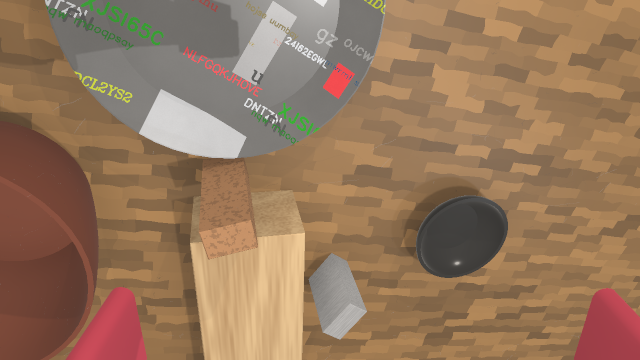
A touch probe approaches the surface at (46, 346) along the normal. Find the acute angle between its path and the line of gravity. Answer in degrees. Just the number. 85
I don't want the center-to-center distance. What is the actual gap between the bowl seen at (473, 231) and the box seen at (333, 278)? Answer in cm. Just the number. 6.8
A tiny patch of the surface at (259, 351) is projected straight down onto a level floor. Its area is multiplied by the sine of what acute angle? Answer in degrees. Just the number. 90
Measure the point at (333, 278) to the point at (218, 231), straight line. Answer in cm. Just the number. 17.4
